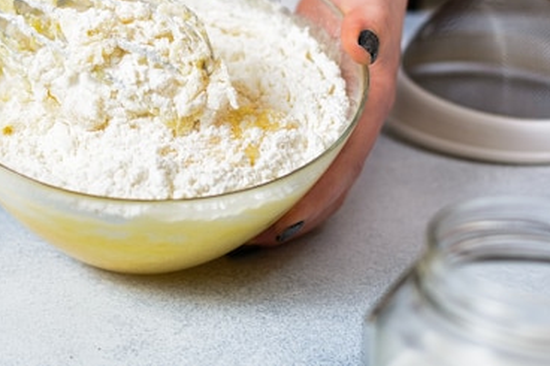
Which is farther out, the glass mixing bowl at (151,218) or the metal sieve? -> The metal sieve is further.
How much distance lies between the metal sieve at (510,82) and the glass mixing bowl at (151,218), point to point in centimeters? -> They're about 33.9 centimeters apart.
